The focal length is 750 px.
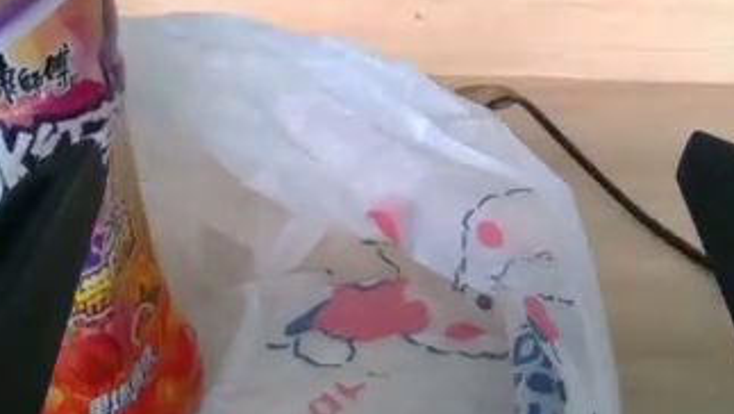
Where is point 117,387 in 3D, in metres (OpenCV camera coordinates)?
(-0.083, 0.060, 0.247)

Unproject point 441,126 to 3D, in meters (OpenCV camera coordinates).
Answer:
(0.031, -0.033, 0.309)

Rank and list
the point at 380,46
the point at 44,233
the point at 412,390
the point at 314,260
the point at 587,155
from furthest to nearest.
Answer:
the point at 380,46, the point at 587,155, the point at 314,260, the point at 412,390, the point at 44,233

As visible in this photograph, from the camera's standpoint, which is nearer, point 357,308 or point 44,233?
point 44,233

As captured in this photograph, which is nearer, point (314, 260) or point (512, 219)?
point (512, 219)

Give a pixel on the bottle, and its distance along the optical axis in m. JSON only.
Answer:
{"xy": [23, 28], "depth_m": 0.188}

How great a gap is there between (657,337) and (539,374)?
0.09 m

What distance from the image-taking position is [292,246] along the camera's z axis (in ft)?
1.17

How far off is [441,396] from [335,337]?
0.186ft

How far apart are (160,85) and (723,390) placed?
0.804 feet

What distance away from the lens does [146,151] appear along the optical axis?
1.023 ft

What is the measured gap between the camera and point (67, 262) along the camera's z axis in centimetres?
10.4

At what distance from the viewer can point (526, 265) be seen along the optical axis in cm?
27.4

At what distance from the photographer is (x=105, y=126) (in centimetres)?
21.5

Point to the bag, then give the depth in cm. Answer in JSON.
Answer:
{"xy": [482, 328], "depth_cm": 30.4}

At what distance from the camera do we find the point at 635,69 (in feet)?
1.67

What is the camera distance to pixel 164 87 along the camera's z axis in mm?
304

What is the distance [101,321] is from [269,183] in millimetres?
118

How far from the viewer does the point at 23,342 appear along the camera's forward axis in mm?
89
